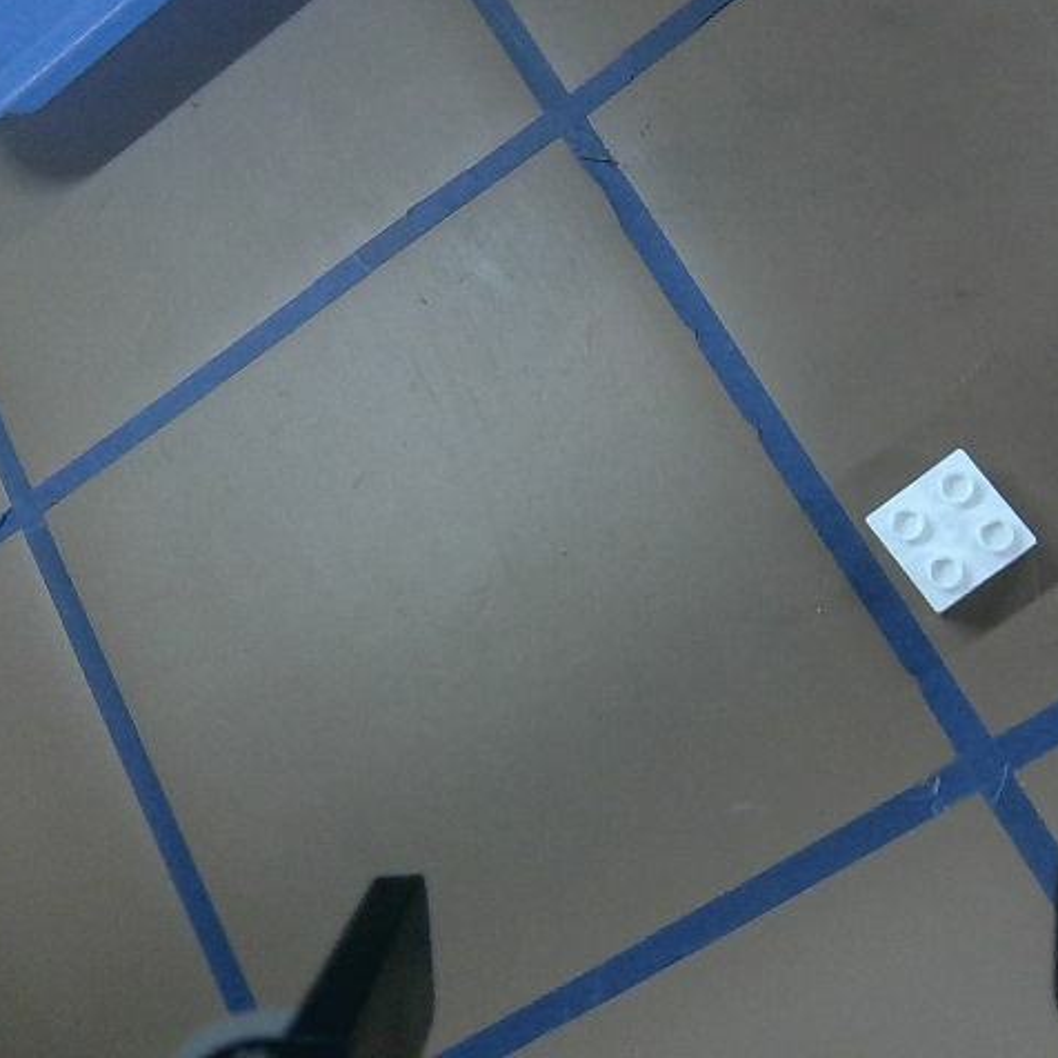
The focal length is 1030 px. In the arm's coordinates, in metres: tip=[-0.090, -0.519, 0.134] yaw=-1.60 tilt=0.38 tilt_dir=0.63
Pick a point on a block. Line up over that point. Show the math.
Block: pixel (950, 525)
Going straight down, the gripper lands at: (821, 813)
Gap right in the picture ≈ 0.039 m
Gap up in the picture ≈ 0.075 m
Picture right, in the arm's axes = (cos(yaw), sin(yaw)) = (cos(-1.60), sin(-1.60)) = (-0.029, -1.000)
Picture up, in the arm's axes = (-sin(yaw), cos(yaw)) = (1.000, -0.029)
Move = gap right × picture right + gap up × picture up = 0.039 × (-0.029, -1.000) + 0.075 × (1.000, -0.029) = (0.074, -0.041) m
Goal = tip + move = (-0.090, -0.519) + (0.074, -0.041) = (-0.016, -0.560) m
Length of the move = √(0.074² + (-0.041)²) = 0.085 m
Lined up before the move (within 0.02 m)? 0.085 ≥ 0.02, so no
